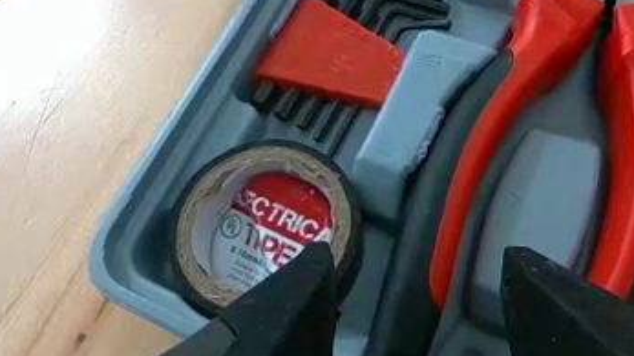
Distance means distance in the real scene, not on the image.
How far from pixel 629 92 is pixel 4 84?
182mm

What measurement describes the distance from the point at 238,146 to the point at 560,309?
88 millimetres

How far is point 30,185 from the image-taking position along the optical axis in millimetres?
175

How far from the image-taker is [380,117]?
139 mm

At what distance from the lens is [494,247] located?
127mm

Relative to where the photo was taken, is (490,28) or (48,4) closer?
(490,28)

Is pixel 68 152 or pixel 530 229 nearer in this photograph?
pixel 530 229

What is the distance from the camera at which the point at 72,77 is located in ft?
0.624

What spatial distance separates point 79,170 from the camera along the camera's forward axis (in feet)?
0.572

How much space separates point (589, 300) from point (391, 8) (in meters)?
0.106

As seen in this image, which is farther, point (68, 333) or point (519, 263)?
point (68, 333)

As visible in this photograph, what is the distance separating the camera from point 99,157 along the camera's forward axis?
0.574 feet

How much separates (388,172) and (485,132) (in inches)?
0.94

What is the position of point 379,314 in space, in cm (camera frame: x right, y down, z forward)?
(1.3, 2.8, 12.2)

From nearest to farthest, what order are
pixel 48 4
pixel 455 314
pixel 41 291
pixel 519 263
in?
pixel 519 263 → pixel 455 314 → pixel 41 291 → pixel 48 4

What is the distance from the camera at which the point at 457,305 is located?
12.5cm

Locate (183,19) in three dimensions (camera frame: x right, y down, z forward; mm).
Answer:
(-43, -51, 194)

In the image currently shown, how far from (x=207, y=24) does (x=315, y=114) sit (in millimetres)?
62

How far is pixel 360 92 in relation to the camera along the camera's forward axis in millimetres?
150

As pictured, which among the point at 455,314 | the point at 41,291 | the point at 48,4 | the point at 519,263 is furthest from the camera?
the point at 48,4

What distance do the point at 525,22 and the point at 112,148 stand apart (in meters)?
0.119

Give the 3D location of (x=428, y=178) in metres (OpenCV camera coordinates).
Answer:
(0.025, 0.000, 0.130)

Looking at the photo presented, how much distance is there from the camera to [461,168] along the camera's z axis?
0.424ft
